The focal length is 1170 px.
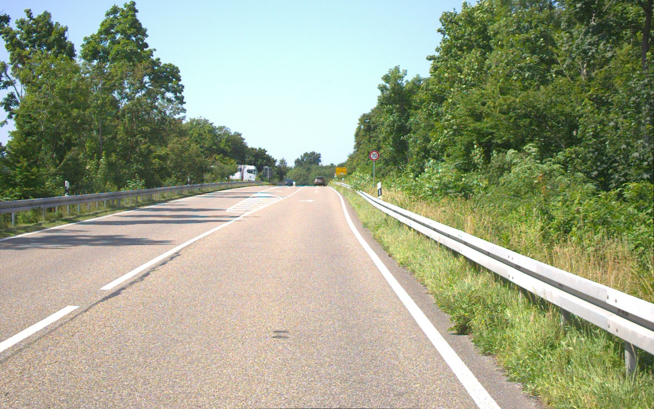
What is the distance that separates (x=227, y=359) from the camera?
9746mm

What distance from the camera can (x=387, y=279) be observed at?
17.1 m

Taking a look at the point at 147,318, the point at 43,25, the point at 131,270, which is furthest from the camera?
the point at 43,25

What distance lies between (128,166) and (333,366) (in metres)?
71.9

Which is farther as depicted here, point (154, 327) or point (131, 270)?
point (131, 270)

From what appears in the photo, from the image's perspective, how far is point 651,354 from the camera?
7.24 m

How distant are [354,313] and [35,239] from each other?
1490cm

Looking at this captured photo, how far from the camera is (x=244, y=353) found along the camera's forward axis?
1001 cm

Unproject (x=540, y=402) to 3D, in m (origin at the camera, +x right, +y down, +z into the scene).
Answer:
(1.46, 1.36, 7.94)

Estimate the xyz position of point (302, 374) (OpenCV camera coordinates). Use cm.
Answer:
(-17, 134, 910)

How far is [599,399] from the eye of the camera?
7202 millimetres

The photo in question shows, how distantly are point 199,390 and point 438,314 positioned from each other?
5065 millimetres

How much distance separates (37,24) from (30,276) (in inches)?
2553

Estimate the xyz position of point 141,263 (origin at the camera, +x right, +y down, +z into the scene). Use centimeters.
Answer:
(-308, 105, 1962)

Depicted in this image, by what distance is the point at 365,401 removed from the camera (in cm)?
798

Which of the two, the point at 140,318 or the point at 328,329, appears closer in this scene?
the point at 328,329

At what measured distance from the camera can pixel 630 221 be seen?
17.9 m

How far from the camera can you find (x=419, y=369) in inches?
367

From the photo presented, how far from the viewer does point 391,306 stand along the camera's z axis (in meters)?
13.7

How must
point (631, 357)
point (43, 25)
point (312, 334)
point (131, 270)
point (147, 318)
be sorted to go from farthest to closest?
1. point (43, 25)
2. point (131, 270)
3. point (147, 318)
4. point (312, 334)
5. point (631, 357)

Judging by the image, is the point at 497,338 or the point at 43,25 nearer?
the point at 497,338

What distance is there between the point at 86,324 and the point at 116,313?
3.32 ft

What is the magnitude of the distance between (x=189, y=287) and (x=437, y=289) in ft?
10.9
